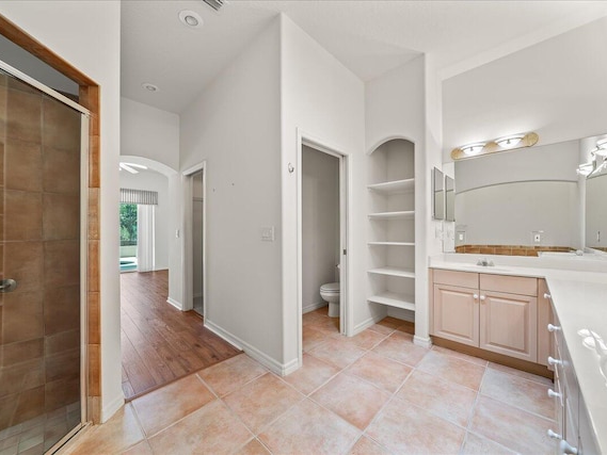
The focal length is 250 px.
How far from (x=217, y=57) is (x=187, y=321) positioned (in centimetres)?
315

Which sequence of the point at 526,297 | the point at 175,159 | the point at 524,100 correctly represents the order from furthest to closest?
the point at 175,159 > the point at 524,100 > the point at 526,297

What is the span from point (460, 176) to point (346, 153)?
4.47 feet

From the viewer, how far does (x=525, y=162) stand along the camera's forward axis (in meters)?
2.50

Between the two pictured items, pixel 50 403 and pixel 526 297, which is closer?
pixel 50 403

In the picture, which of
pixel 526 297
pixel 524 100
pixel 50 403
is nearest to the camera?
pixel 50 403

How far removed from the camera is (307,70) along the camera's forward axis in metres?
2.34

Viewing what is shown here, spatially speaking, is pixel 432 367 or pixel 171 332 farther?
pixel 171 332

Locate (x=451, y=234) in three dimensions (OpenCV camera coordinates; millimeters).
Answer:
(1748, 88, 2932)

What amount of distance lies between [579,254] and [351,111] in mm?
2555

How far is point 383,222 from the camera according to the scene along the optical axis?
10.8 feet

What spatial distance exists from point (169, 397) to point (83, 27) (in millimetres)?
2464

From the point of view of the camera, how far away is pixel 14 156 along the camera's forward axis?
4.64 feet

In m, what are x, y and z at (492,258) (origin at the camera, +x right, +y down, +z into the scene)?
(2.01, 0.33, 2.65)

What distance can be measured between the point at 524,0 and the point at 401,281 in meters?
2.83

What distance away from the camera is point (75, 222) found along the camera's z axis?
1538 mm

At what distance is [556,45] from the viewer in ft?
7.52

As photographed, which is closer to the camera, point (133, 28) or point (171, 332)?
point (133, 28)

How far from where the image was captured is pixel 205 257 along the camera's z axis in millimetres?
3077

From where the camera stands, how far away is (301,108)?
7.36ft

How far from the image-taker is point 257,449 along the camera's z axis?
4.50ft

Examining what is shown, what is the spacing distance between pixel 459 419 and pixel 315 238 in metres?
2.59

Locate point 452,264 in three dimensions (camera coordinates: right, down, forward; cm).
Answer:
(155, 39, 259)
